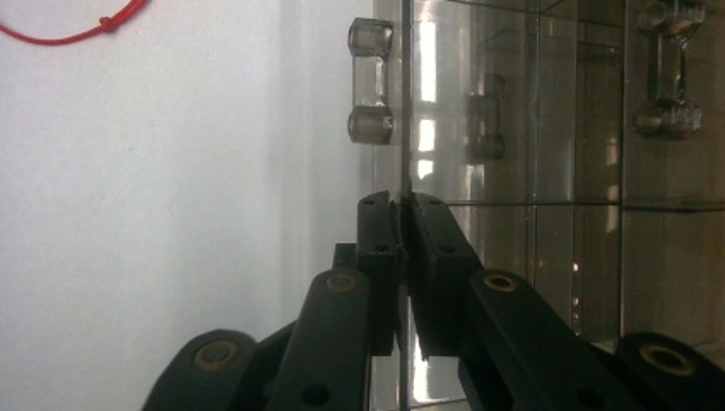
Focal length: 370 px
1. How far is the spot at pixel 394,192 from where the picture was taken? Use centimetres.
10.4
2. What's the depth of the spot at pixel 115,60 in this frame? Use centimetres.
12.9
3. which one closer to camera, the spot at pixel 436,271 or the spot at pixel 288,295?
spot at pixel 436,271
4. Which of the spot at pixel 518,339 and the spot at pixel 175,41 is at the greater distance from the camera?
spot at pixel 175,41
5. How far off is the spot at pixel 465,35 from whoever took this picture? Use centimetres.
16.0
6. Determine the distance from the spot at pixel 288,295 to the spot at pixel 115,60. Use centimetres.
10.6
